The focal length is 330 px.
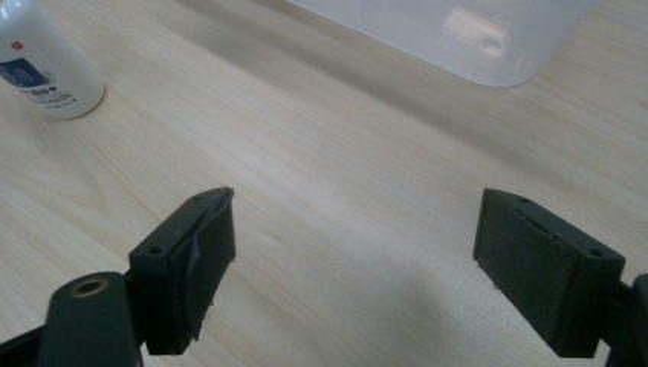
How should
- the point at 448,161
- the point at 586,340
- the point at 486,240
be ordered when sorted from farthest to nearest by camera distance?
the point at 448,161
the point at 486,240
the point at 586,340

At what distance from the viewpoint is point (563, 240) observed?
68mm

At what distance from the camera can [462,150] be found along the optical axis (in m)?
0.153

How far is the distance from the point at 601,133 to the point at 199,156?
0.621 ft

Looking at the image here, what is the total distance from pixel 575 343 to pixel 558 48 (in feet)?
0.561

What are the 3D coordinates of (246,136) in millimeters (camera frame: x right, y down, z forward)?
(-37, -22, 160)

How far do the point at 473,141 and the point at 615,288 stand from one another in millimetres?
101

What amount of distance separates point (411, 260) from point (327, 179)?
49 mm

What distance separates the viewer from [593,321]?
0.065 meters

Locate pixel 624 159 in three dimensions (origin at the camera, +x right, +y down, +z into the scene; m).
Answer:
(0.136, -0.011, 0.149)

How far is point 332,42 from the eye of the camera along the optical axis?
0.184 meters

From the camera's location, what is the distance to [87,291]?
62 millimetres

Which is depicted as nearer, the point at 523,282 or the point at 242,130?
the point at 523,282

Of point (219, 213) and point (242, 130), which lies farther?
point (242, 130)

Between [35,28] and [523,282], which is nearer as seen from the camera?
[523,282]

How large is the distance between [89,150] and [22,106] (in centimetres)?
5.3

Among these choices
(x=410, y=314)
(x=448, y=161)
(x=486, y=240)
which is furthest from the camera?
(x=448, y=161)

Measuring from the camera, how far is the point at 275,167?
15.2 centimetres

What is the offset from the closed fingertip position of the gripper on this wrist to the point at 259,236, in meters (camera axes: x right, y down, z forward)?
(-0.036, 0.016, 0.027)

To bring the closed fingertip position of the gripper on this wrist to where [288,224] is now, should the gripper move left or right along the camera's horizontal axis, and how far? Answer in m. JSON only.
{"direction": "left", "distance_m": 0.024}

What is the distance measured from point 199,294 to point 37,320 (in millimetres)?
104

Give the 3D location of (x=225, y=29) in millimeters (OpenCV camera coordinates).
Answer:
(-57, -89, 192)

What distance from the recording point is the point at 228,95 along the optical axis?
171 millimetres

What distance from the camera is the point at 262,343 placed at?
12.2 centimetres

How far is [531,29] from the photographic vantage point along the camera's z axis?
184 millimetres

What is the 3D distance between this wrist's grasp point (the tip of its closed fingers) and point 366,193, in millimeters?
35

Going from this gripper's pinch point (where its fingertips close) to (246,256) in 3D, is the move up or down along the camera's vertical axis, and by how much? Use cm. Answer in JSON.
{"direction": "down", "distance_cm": 2.3}
